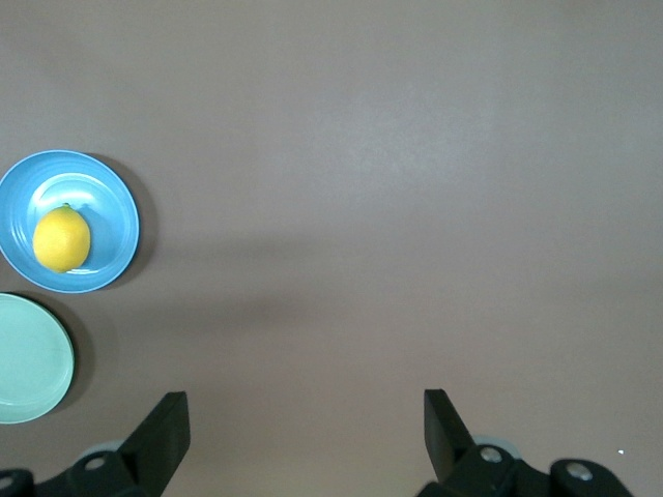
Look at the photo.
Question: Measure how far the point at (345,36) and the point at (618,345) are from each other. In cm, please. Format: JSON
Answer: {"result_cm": 60.7}

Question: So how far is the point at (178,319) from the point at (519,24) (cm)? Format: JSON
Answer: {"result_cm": 63.3}

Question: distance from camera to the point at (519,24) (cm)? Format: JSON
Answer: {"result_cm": 53.9}

